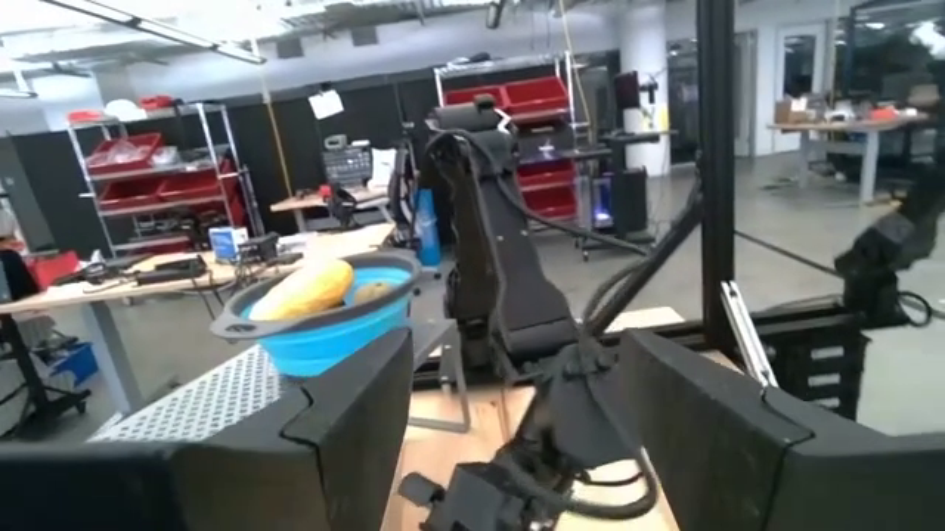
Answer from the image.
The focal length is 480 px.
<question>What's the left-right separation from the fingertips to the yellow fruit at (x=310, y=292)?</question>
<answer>0.174 meters to the left</answer>
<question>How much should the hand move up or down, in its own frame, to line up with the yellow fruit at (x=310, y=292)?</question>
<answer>0.125 meters down</answer>
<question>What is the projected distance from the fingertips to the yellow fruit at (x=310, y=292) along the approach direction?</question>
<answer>0.335 meters</answer>
